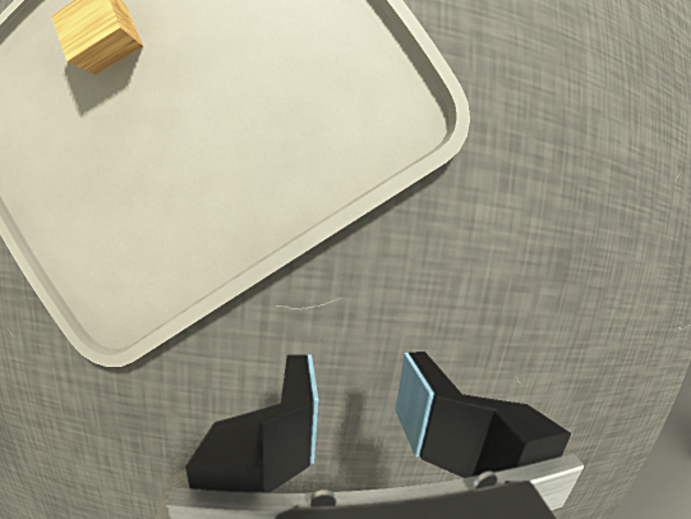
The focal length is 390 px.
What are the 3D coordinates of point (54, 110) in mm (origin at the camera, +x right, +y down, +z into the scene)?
(-129, -71, 132)

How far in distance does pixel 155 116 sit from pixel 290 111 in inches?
2.25

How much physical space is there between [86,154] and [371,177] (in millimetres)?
125

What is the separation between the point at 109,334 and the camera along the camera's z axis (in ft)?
0.514

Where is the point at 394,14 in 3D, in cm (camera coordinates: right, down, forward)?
(2.4, -10.2, 14.1)

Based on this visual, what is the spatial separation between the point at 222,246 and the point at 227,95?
0.208 feet

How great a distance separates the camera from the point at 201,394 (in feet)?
0.565

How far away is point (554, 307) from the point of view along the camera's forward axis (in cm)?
18.8

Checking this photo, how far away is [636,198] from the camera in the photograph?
183 millimetres

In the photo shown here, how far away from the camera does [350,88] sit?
0.150 meters

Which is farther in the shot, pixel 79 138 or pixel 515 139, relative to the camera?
pixel 515 139

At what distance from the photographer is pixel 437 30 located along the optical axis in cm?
15.2

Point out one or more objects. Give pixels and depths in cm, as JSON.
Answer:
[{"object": "block", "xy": [96, 30], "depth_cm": 10.7}, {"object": "tray", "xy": [194, 136], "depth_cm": 14.5}]

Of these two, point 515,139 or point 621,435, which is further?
point 621,435

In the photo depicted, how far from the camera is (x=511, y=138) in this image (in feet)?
0.546

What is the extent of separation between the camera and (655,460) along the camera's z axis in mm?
1475

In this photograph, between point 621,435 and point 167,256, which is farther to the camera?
point 621,435

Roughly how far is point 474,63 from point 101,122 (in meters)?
0.168
